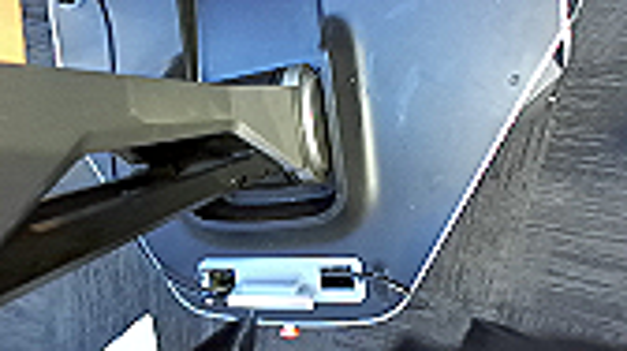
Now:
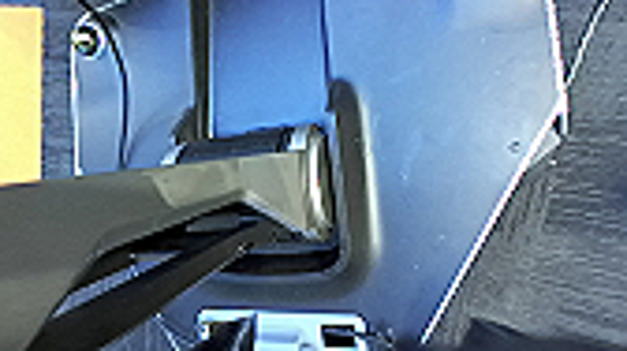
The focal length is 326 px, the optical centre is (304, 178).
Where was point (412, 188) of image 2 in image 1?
[409, 128]
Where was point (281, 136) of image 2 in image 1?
[274, 74]
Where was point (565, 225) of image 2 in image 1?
[561, 171]
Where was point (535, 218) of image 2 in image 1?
[532, 165]
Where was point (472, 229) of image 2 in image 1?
[468, 167]
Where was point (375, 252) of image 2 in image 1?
[371, 193]
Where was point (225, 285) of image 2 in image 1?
[223, 233]
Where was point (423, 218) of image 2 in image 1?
[420, 158]
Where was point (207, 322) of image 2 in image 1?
[206, 270]
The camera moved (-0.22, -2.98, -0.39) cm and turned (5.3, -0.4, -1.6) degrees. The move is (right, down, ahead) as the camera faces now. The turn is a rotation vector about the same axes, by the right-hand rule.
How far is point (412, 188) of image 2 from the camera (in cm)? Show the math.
Same point in image 1: (409, 128)
Lens distortion: small
Without the rotation = (409, 128) rotated by (-5.3, 0.4, 1.6) degrees = (411, 161)
Disparity in y = 161 - 188 = -27 px
Pixels from centre = 161 - 178 = -17 px
Depth = (focal length * move down - pixels from centre * move ahead) / disparity = (326 * (-2.98) - (-17) * (-0.39)) / (-27) = (-971.48 - 6.63) / (-27) = -978.11 / (-27) = 36.2 cm
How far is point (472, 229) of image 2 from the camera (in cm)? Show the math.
Same point in image 1: (468, 167)
Lens distortion: small
Without the rotation = (468, 167) rotated by (-5.3, 0.4, 1.6) degrees = (471, 202)
Disparity in y = 202 - 229 = -27 px
Pixels from centre = 202 - 178 = 24 px
Depth = (focal length * move down - pixels from centre * move ahead) / disparity = (326 * (-2.98) - 24 * (-0.39)) / (-27) = (-971.48 - (-9.36)) / (-27) = -962.12 / (-27) = 35.6 cm
